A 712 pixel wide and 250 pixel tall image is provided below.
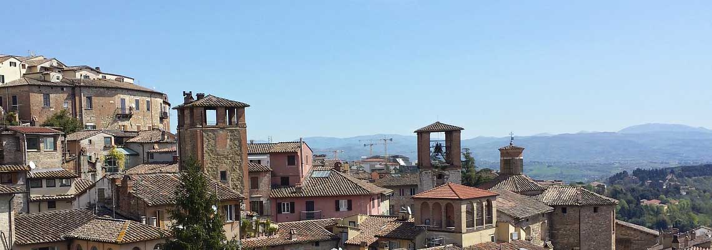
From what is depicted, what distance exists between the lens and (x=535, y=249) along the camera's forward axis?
35.3 m

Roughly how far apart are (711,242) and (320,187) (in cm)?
2463

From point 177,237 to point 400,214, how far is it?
56.5 ft

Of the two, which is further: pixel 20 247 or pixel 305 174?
pixel 305 174

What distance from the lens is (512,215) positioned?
123 feet

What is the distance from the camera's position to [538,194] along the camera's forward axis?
4541cm

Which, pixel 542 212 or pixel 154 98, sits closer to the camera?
pixel 542 212

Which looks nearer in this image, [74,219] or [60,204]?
[74,219]

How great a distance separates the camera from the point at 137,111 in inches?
2869

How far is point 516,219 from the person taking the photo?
37.7 meters

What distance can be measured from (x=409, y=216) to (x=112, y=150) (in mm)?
26789

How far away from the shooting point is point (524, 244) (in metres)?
36.0

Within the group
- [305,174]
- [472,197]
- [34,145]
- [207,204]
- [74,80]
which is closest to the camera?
[207,204]

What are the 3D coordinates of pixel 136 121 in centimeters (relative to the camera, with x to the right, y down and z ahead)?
(-2147, -34, 7256)

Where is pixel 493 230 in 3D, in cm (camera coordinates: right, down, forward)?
(676, 522, 3659)

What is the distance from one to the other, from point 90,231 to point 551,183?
52136mm

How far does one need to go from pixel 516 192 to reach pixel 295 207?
13825mm

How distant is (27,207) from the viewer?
1444 inches

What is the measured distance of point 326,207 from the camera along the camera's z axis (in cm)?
4738

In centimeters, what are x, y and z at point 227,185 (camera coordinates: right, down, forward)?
(-691, 328, 3997)

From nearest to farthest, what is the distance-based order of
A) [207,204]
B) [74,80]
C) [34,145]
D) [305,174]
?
1. [207,204]
2. [34,145]
3. [305,174]
4. [74,80]

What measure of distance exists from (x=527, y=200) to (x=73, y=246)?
2433 centimetres

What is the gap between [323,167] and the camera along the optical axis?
181 feet
